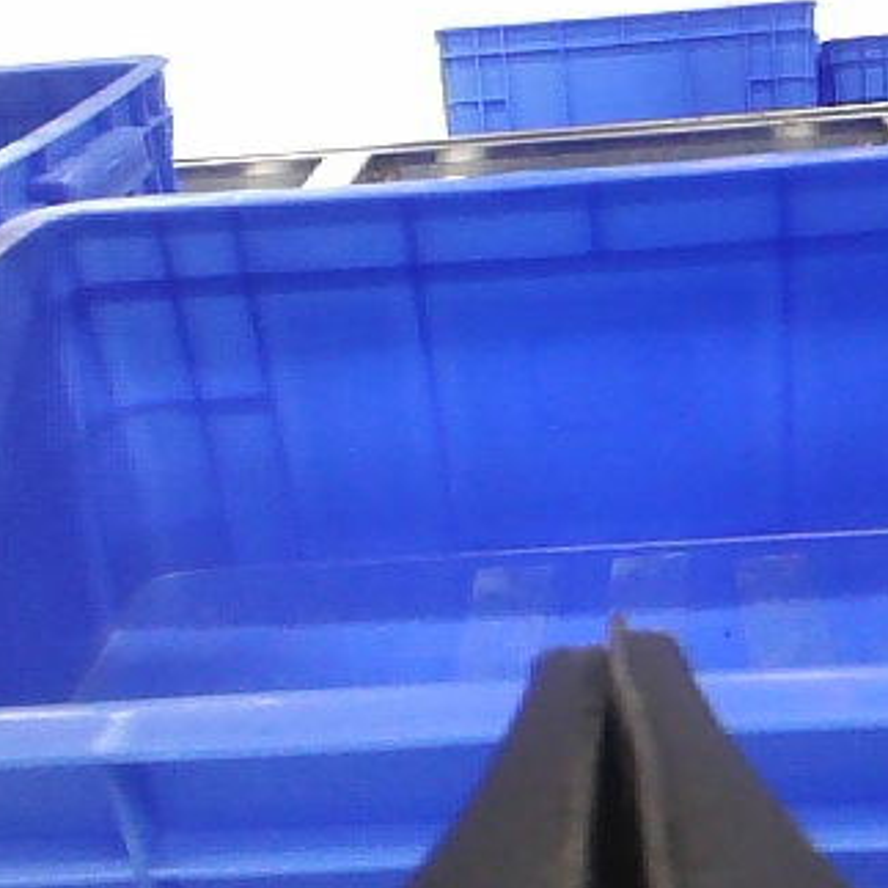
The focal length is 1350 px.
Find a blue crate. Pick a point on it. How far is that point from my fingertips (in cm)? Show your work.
Where the fingertips would meet: pixel (616, 744), depth ~ 11.7 cm
Blue crate: pixel (740, 59), depth ~ 155.8 cm
Forward = object depth - fingertip depth = 155.8 - 11.7 = 144.1 cm
Right of the fingertips ~ 17.9 cm
Down from the fingertips ~ -39.3 cm
Total distance = sqrt(forward**2 + right**2 + down**2) = sqrt(144.1**2 + 17.9**2 + (-39.3)**2) = 150.4 cm
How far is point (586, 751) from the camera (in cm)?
9.2
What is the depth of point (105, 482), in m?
0.535
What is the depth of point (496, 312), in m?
0.517
